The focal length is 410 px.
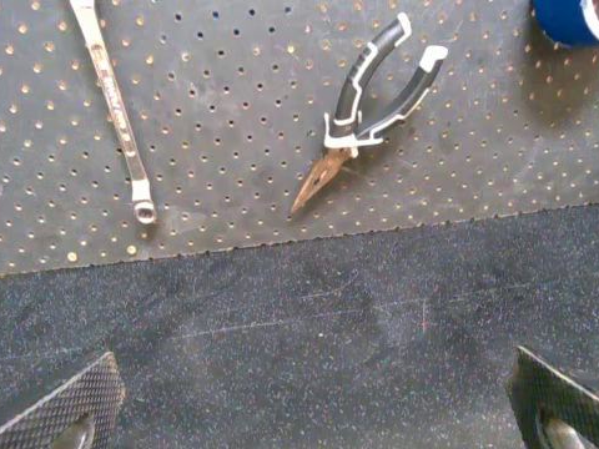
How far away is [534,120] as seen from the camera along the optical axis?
354 mm

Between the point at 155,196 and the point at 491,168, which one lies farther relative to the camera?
the point at 491,168

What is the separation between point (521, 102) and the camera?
0.344 m

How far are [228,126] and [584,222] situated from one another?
1.129 feet

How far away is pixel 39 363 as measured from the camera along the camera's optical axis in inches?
11.10

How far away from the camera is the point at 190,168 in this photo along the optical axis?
1.101 ft

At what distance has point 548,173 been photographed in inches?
15.10

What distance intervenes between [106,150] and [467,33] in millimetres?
296

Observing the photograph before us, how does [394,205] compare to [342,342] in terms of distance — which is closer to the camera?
[342,342]

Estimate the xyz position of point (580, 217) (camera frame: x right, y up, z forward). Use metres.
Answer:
(0.275, 0.007, 0.389)

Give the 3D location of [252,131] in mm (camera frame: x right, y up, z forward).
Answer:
(-37, 75, 326)

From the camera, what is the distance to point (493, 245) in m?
0.360

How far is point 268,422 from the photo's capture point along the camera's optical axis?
240 millimetres

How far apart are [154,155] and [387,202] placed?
20.8 cm

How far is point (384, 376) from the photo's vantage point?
0.260m

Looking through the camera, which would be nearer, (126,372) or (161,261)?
(126,372)

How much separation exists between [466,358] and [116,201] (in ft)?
0.968
